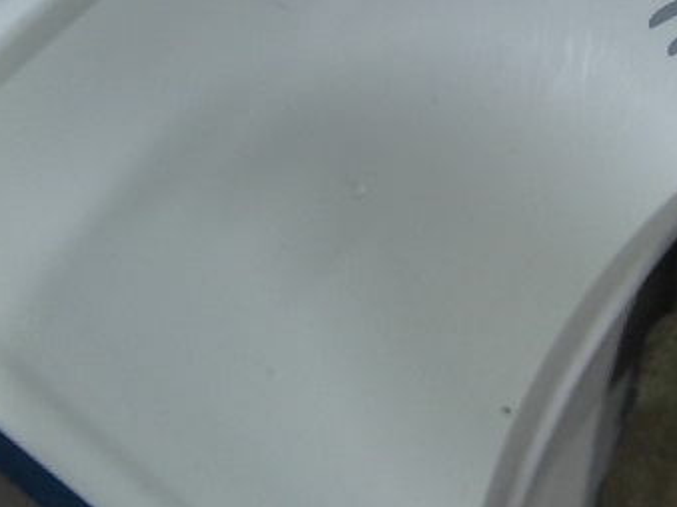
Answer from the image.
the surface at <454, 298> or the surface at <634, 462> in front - The surface at <634, 462>.
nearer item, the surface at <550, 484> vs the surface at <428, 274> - The surface at <550, 484>.
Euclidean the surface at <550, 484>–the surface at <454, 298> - 8.5 centimetres.
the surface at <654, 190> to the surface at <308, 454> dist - 11.8 centimetres.
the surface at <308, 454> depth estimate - 23.3 centimetres.
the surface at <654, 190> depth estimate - 25.5 centimetres.
